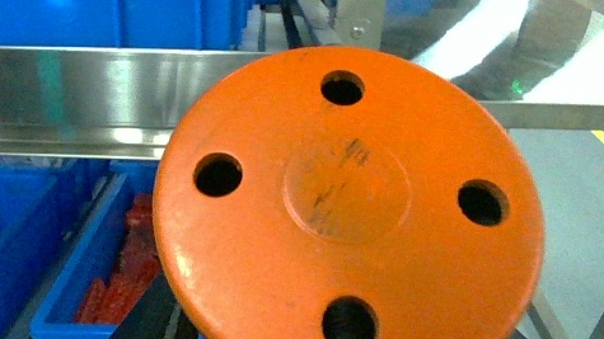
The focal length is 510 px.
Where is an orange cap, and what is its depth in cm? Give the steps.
Location: (349, 219)
Edges: (171, 138), (522, 313)
Size in the image = √((522 - 171)² + (313 - 138)²) = 392 px
True size ≈ 5.1 cm
Distance from the camera = focal length × true size / size in the image = 510 × 5.1 / 392 = 6.6 cm
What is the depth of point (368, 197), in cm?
6.4
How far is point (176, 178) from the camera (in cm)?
6.7
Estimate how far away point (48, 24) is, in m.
0.413
